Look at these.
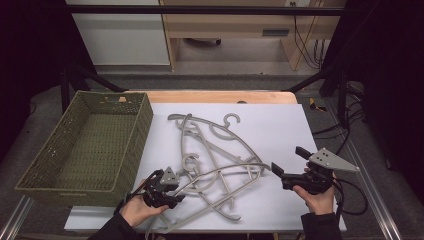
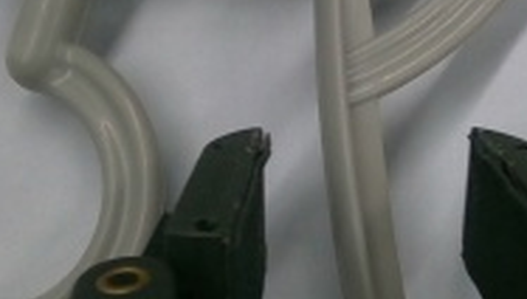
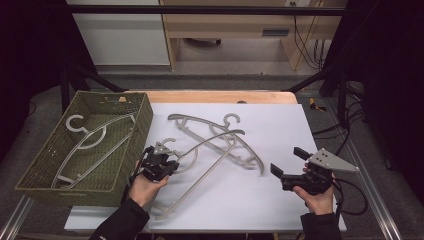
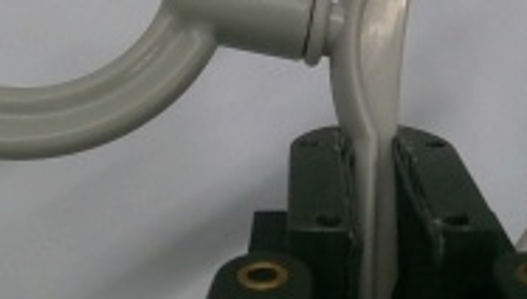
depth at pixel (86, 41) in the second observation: 14 cm.
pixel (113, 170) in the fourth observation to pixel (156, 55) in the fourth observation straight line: 8 cm.
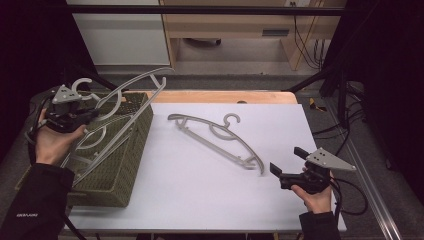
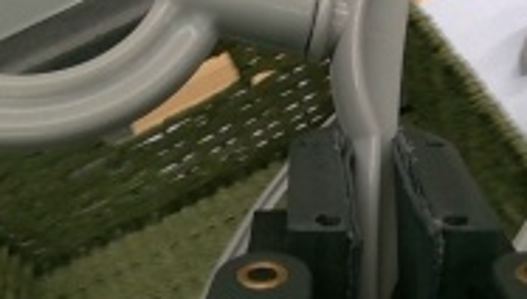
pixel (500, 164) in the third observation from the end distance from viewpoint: 16 cm.
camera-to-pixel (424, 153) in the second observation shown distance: 13 cm.
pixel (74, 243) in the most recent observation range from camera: 38 cm.
